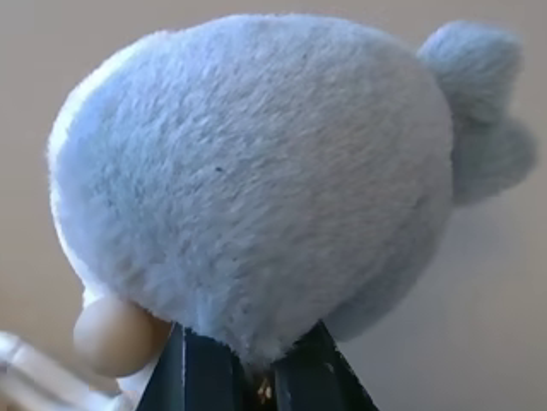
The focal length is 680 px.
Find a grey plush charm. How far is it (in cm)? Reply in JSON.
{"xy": [260, 173], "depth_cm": 10.1}
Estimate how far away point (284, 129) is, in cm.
10.1
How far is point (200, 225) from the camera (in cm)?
10.3
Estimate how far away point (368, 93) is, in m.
0.103
